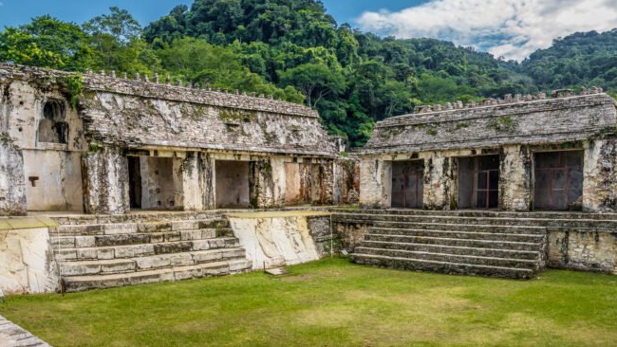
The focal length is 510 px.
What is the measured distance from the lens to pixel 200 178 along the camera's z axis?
1604cm

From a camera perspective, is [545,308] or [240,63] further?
[240,63]

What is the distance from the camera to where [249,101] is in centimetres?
1875

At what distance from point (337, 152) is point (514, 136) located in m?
7.72

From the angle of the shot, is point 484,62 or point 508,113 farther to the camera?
point 484,62

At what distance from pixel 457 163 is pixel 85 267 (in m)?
11.0

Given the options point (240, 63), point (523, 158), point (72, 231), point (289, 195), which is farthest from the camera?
point (240, 63)

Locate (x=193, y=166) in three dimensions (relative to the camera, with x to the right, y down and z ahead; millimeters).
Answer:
(-3642, -224, 15887)

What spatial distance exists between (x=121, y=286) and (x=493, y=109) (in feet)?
39.2

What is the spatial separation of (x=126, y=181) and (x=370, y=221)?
23.6ft

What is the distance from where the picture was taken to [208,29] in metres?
54.6

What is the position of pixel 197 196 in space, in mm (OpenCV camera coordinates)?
(-3511, 738, 15950)

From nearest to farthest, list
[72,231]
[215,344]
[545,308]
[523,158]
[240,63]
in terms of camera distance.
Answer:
[215,344]
[545,308]
[72,231]
[523,158]
[240,63]

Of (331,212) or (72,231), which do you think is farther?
(331,212)

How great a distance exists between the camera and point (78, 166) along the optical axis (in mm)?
16072

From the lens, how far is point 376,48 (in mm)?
63854

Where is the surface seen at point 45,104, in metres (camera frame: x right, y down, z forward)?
(-8.14, -2.13, 15.54)

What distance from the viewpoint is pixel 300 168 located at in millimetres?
19697

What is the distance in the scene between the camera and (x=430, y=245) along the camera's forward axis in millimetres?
13217

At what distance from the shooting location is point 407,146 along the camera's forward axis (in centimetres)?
1653

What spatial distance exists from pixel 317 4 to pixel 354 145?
33006mm

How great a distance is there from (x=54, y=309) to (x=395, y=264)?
25.7ft

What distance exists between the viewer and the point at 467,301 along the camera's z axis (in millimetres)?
9104
